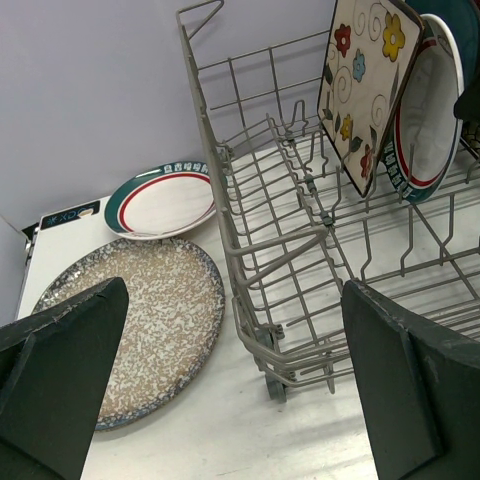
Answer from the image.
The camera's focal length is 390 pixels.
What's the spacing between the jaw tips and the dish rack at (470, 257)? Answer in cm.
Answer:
40.2 cm away.
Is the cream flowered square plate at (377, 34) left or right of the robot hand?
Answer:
From what I can see, right.
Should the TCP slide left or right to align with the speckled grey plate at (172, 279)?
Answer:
That's left.
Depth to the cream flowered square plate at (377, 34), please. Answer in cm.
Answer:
42.5 cm, roughly.
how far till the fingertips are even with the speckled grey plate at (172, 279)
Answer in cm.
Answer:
That'd be 21.8 cm.
